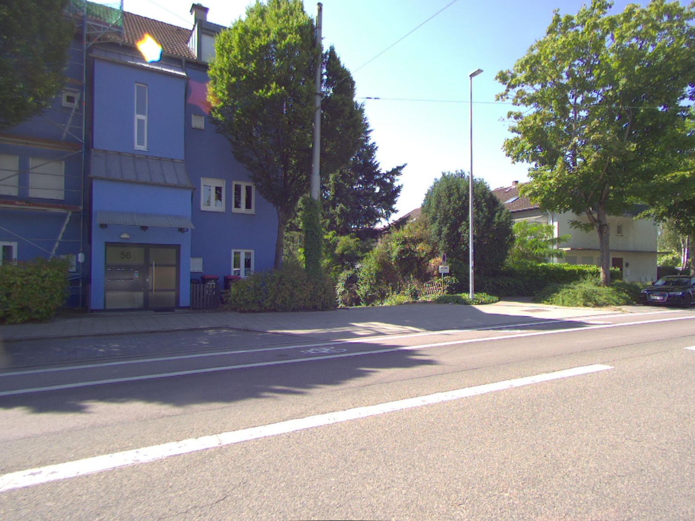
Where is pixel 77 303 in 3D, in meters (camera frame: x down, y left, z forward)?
(1.40, 9.20, 14.43)

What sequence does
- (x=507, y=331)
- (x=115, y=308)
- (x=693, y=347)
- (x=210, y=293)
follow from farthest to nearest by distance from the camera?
(x=210, y=293) > (x=115, y=308) > (x=507, y=331) > (x=693, y=347)

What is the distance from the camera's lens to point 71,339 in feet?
29.5

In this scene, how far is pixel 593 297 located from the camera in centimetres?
2028

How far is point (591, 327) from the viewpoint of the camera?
1116 centimetres

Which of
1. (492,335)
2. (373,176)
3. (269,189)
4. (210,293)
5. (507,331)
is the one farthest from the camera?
(373,176)

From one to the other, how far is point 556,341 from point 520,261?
17.5 m

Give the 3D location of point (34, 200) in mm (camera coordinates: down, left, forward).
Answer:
(-1789, 9777, 13201)

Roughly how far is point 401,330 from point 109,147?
11.3 meters

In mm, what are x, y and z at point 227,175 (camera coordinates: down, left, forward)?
(-3338, 4875, 17378)

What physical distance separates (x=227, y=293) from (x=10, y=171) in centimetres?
793

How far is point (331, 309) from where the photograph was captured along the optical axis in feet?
48.0

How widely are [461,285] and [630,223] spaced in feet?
81.5

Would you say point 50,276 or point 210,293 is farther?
point 210,293

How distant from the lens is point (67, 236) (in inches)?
563

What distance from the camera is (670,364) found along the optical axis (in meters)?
6.44

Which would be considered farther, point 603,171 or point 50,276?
point 603,171

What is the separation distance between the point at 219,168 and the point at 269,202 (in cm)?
240

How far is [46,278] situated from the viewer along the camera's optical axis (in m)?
11.0

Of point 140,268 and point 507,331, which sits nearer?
point 507,331

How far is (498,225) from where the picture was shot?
857 inches

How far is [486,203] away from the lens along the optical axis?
2237cm

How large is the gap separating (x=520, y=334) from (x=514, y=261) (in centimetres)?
1744
